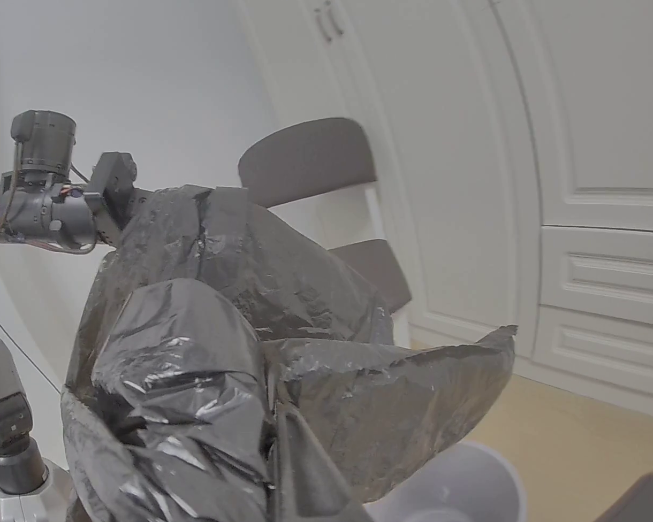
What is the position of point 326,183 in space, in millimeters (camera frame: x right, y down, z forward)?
(4, -215, 768)

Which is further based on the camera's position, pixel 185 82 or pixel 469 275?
pixel 185 82

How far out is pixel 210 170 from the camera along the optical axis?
3.235ft

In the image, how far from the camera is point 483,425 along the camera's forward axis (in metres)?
0.618

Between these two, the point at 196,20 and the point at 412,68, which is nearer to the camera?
the point at 412,68

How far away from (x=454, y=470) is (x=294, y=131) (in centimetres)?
85.3

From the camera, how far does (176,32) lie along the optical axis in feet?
2.496

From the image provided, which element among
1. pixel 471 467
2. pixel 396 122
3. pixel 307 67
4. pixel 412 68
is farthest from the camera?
pixel 307 67

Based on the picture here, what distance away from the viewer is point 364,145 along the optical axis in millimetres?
731

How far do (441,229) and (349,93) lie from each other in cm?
44.8

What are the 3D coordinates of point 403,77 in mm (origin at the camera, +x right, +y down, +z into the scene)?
(203, -434, 603)

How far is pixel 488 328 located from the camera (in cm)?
74.0

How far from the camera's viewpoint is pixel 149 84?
2.507 feet

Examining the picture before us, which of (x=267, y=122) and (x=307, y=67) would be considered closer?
(x=307, y=67)

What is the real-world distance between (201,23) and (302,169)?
0.773m

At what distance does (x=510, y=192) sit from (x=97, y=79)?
4.125 ft

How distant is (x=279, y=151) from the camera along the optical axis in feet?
2.481

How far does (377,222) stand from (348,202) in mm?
185

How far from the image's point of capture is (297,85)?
2.773 ft

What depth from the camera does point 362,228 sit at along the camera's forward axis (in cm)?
95.3

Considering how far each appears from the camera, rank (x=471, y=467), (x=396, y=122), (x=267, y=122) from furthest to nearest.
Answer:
(x=267, y=122)
(x=396, y=122)
(x=471, y=467)

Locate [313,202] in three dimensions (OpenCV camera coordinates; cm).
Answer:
(-4.5, -22.7, 108.4)

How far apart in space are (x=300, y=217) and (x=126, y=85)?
0.844 m
